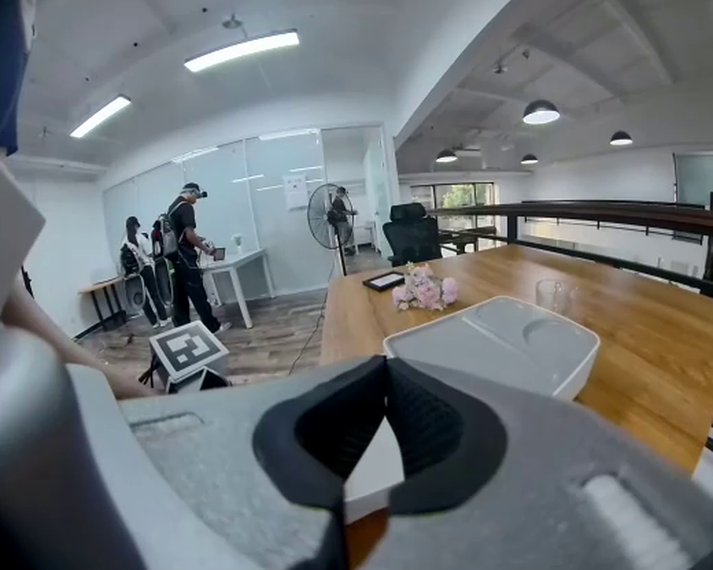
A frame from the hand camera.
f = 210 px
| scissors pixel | Not in this picture. |
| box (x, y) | x=495, y=341 |
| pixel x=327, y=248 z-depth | 10 feet. |
